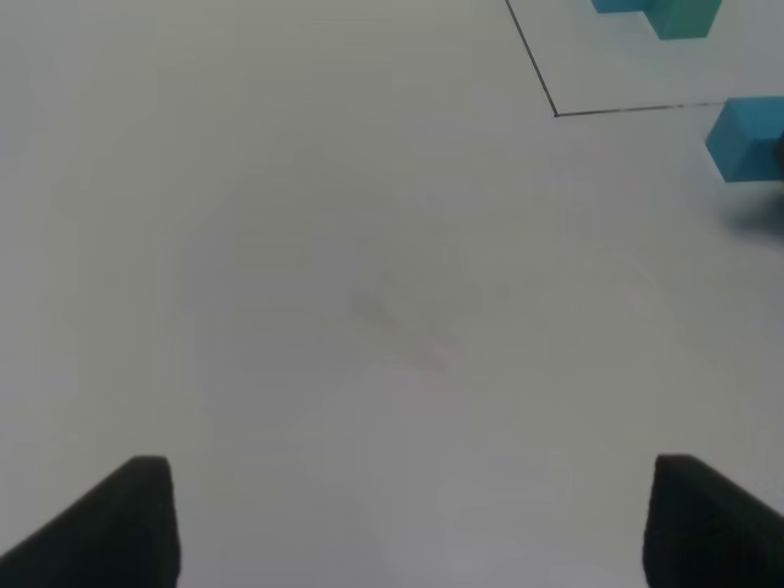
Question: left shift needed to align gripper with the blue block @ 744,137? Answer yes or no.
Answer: no

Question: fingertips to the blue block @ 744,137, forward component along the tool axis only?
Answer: 38.6 cm

